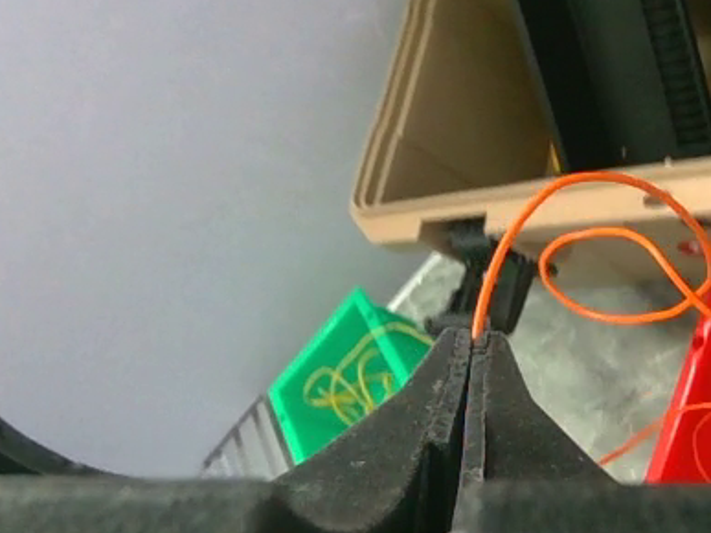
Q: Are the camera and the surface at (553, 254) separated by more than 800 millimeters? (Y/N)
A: N
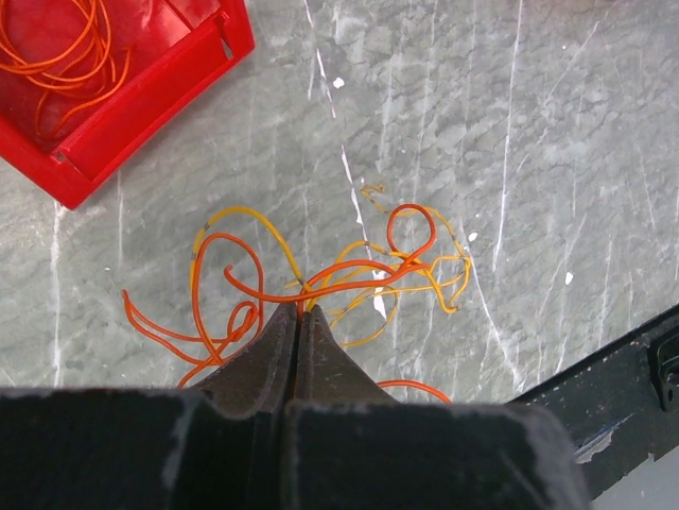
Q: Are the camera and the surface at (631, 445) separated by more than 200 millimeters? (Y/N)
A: Y
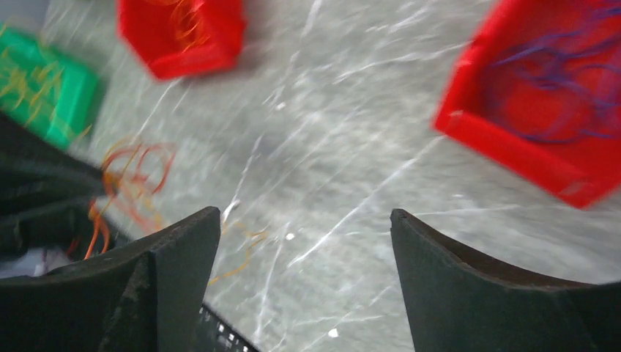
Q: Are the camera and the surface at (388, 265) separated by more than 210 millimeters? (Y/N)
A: Y
